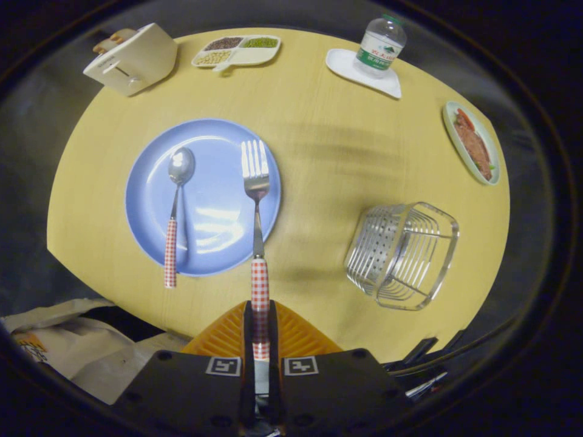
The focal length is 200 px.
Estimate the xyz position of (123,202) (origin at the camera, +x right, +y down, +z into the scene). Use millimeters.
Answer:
(-260, -33, 230)

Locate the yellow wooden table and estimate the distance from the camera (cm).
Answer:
(320, 145), 24.3 cm

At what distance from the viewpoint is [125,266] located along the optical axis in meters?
0.23

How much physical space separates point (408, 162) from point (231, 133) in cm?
24.8

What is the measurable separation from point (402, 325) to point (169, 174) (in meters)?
0.44

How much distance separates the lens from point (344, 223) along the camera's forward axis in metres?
0.24

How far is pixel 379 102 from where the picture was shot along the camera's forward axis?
24.4cm

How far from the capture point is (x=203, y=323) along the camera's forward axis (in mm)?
240

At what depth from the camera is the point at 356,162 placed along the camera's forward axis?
0.801ft

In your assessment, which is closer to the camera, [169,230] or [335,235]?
[169,230]

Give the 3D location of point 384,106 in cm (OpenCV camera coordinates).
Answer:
(15.6, -20.4, 24.4)

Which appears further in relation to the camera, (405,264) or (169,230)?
(405,264)

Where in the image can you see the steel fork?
[257,200]

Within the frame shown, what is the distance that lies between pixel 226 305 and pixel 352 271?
17.7 centimetres

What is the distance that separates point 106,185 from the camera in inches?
8.95

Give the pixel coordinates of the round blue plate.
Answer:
[147,200]

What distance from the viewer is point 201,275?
7.98 inches

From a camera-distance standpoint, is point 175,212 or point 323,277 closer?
point 175,212

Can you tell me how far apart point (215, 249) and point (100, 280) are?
0.937 feet

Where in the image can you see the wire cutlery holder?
(402,254)

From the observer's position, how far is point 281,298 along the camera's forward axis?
24.5cm
